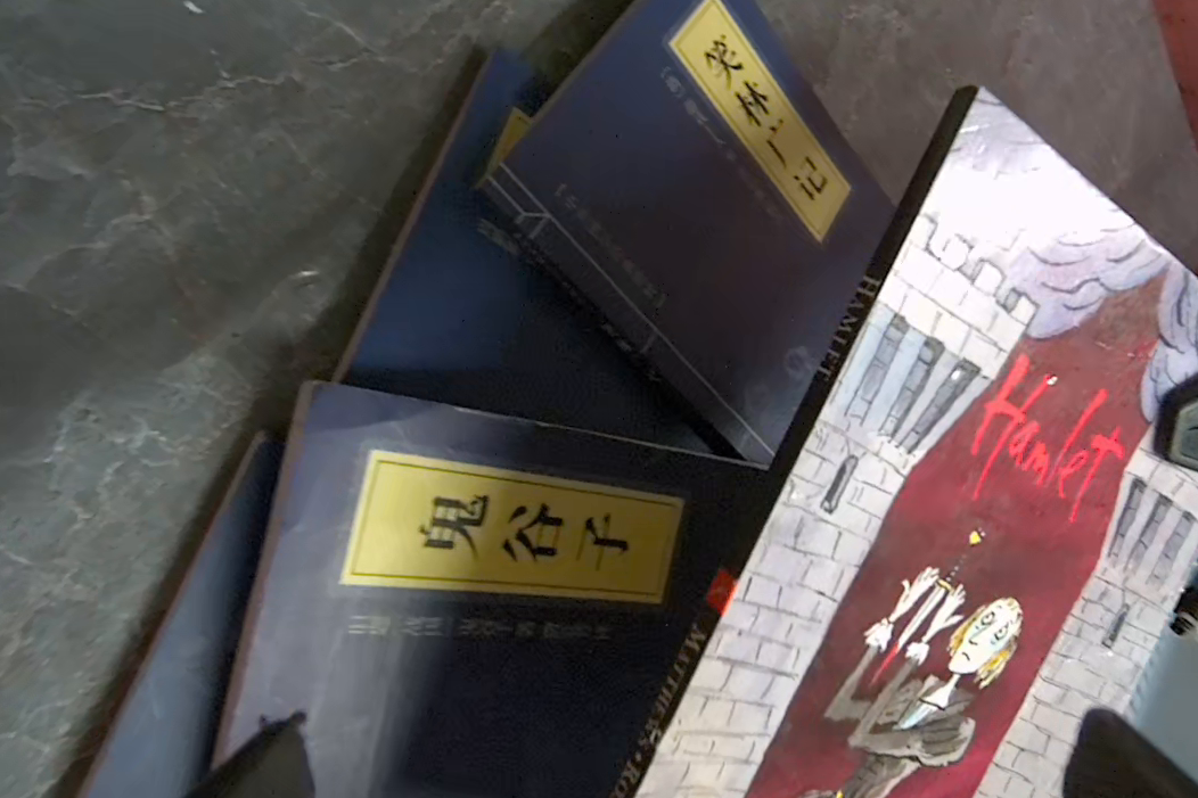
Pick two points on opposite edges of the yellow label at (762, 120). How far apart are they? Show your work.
True size ≈ 9.0 cm
Edges: (691, 16), (832, 222)
Size in the image = √((832 − 691)² + (222 − 16)²) = 250 px
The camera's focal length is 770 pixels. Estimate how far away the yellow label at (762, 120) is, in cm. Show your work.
Depth = focal length × true size ÷ size in the image = 770 × 9.0 ÷ 250 = 27.7 cm
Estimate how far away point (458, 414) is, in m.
0.194
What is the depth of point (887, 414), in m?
0.150
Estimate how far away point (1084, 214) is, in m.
0.156
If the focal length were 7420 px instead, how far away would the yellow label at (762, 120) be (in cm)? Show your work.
Depth = focal length × true size ÷ size in the image = 7420 × 9.0 ÷ 250 = 267.1 cm
